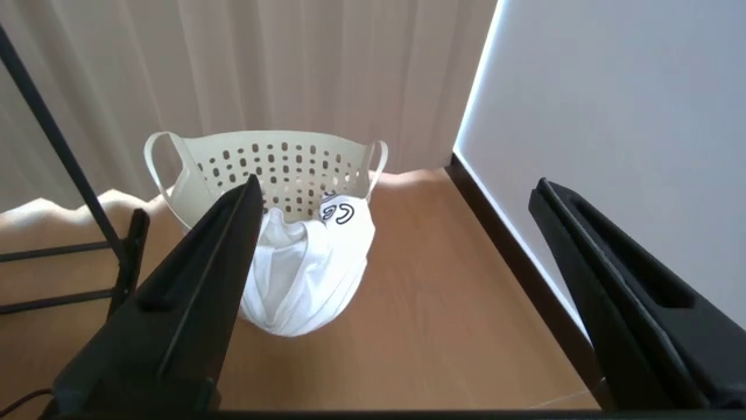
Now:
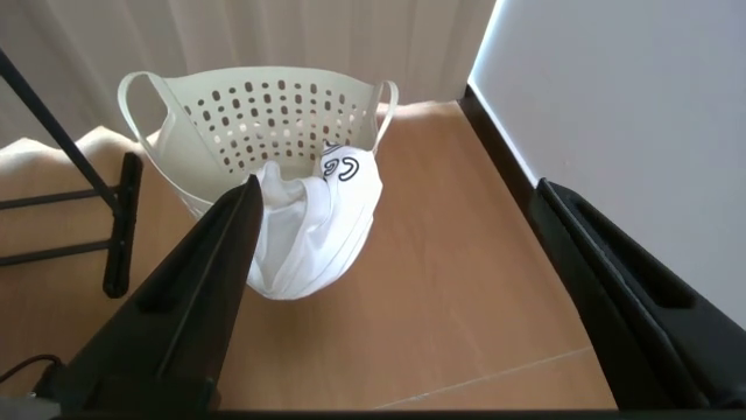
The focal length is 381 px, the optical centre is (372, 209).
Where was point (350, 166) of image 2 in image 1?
[346, 211]
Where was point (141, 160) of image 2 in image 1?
[149, 216]
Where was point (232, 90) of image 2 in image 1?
[240, 150]
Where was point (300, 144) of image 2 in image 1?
[298, 200]
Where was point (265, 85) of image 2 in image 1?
[269, 147]
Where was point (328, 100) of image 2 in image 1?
[325, 160]
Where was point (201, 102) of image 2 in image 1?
[212, 160]
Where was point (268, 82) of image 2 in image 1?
[273, 143]
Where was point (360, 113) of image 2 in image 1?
[355, 172]
